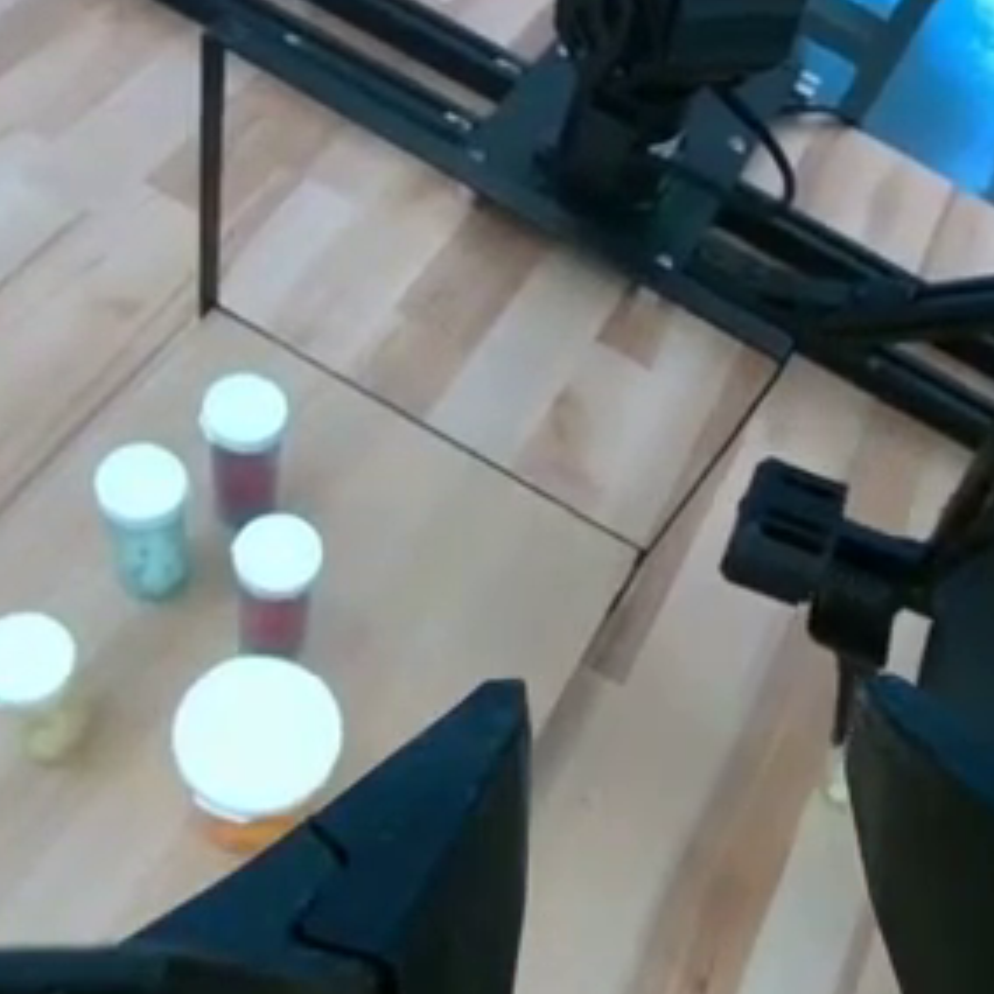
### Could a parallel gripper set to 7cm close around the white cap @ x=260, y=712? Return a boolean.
True

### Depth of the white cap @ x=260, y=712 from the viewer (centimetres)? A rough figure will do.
I'd estimate 32cm.

